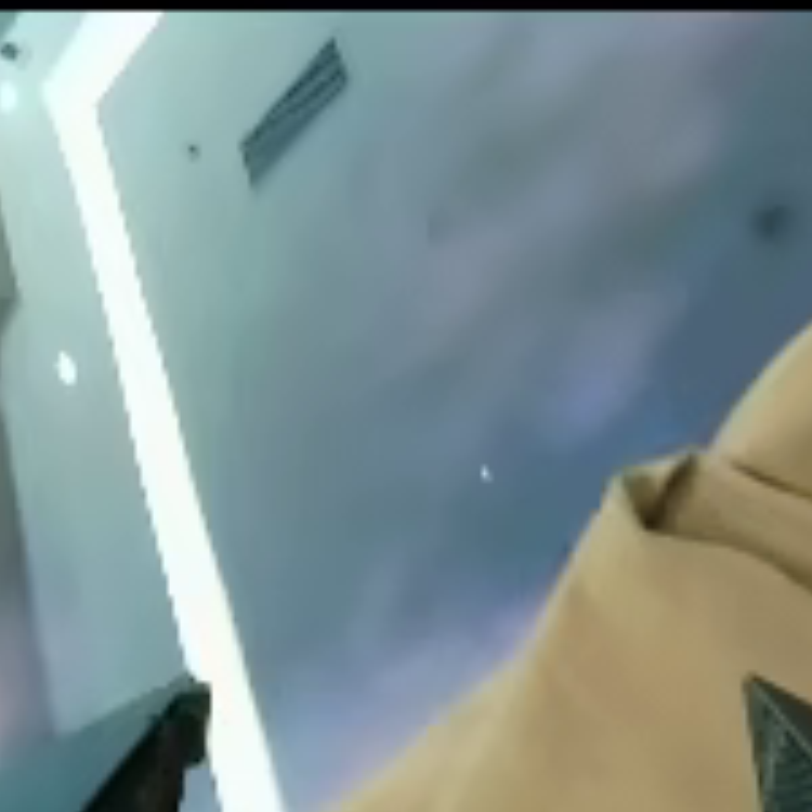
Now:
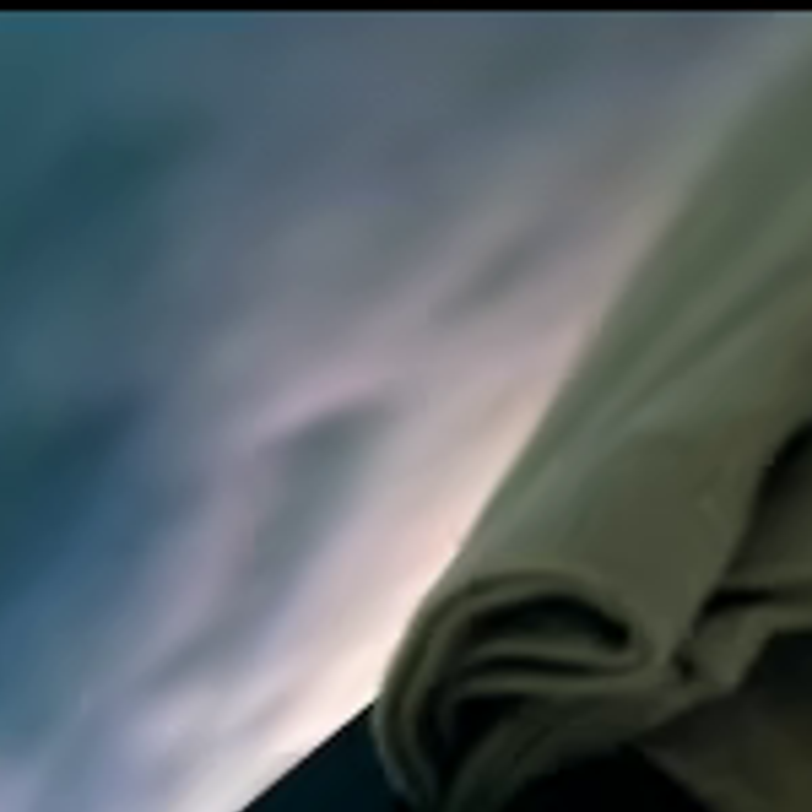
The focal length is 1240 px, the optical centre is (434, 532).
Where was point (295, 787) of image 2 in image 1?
on the gripper
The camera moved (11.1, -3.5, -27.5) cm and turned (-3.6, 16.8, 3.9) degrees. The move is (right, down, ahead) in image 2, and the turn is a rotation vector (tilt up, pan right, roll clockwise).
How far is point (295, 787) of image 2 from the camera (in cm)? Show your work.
Same point in image 1: it moves with the camera, so can't triangulate
Depth by eye ≈ 12.8 cm
